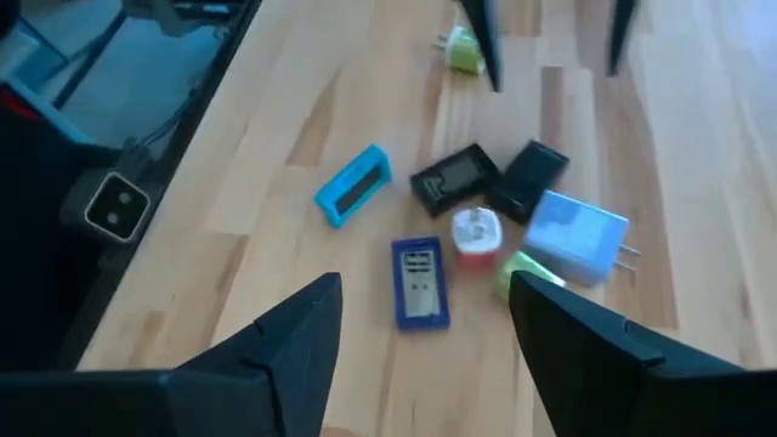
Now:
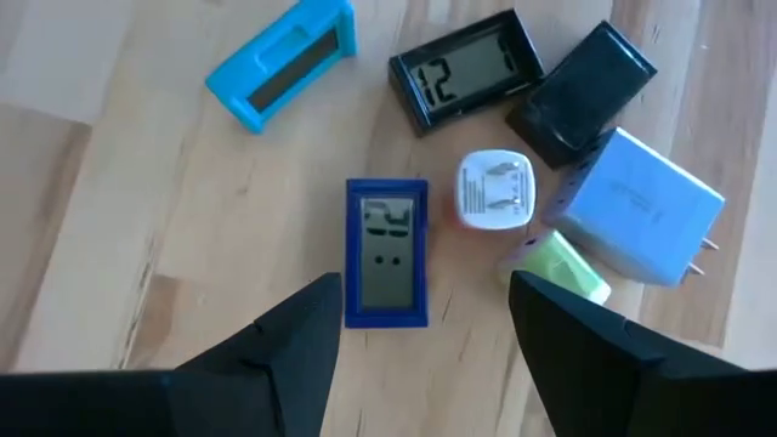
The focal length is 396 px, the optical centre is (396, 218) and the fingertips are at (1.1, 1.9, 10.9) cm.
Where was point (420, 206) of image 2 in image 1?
[437, 253]
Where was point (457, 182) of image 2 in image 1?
[452, 228]
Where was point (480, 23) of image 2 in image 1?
[459, 153]
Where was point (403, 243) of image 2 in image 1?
[429, 275]
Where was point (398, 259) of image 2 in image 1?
[427, 285]
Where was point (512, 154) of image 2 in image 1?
[483, 210]
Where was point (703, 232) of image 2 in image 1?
[619, 240]
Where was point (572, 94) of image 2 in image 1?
[518, 178]
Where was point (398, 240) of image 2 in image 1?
[426, 274]
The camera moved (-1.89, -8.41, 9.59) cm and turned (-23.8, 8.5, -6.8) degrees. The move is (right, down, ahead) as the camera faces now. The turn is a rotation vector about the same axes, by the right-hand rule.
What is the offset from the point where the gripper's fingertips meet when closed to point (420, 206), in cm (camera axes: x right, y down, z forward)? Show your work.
Same point in image 1: (437, 253)
Lens distortion: small
With the camera's turn undone = (437, 253) rotated by (23.8, -8.5, 6.8) degrees = (384, 85)
Disparity in y = 85 - 206 = -121 px
Pixels from centre = 85 - 218 = -133 px
Depth = (focal length * move down - pixels from centre * move ahead) / disparity = (396 * (-8.41) - (-133) * 9.59) / (-121) = (-3330.36 - (-1275.47)) / (-121) = -2054.89 / (-121) = 17.0 cm
Right of the camera = (x - centre x) * depth / focal length = (420 - 396) * 17.0 / 396 = 1.0 cm
Down from the camera = (y - centre y) * depth / focal length = (206 - 218) * 17.0 / 396 = -0.5 cm
From the fingertips = (right, down, depth) - fingertips = (1.0, -0.5, 17.0) - (1.1, 1.9, 10.9) = (-0.1, -2.4, 6.1) cm
Between the fingers? no
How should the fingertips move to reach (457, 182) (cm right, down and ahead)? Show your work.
Same point in image 1: (452, 228)
Lens distortion: small
With the camera's turn undone = (452, 228) rotated by (23.8, -8.5, 6.8) degrees = (403, 60)
Disparity in y = 60 - 182 = -122 px
Pixels from centre = 60 - 218 = -158 px
Depth = (focal length * move down - pixels from centre * move ahead) / disparity = (396 * (-8.41) - (-158) * 9.59) / (-122) = (-3330.36 - (-1515.22)) / (-122) = -1815.14 / (-122) = 14.9 cm
Right of the camera = (x - centre x) * depth / focal length = (457 - 396) * 14.9 / 396 = 2.3 cm
Down from the camera = (y - centre y) * depth / focal length = (182 - 218) * 14.9 / 396 = -1.4 cm
From the fingertips = (right, down, depth) - fingertips = (2.3, -1.4, 14.9) - (1.1, 1.9, 10.9) = (1.2, -3.3, 4.0) cm
Between the fingers? no
